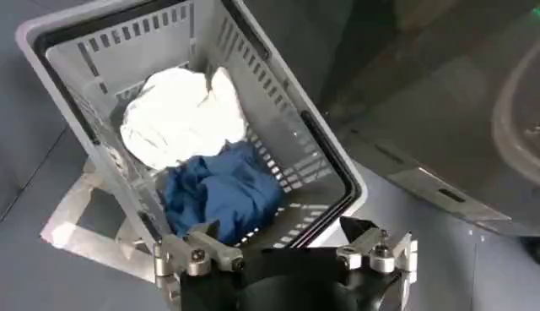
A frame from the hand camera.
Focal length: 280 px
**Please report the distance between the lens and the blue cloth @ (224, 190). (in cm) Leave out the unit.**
46.2

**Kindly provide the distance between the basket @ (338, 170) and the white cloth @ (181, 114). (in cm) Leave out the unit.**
30.1

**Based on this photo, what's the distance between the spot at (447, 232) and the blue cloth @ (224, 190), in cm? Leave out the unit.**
64.5

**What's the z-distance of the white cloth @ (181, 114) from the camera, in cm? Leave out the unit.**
51.8

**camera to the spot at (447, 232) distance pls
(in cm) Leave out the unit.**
75.1

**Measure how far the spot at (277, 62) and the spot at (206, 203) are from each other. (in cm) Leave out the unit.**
25.4

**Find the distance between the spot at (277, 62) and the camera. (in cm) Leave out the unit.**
43.4

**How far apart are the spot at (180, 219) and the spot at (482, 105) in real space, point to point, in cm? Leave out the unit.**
50.2

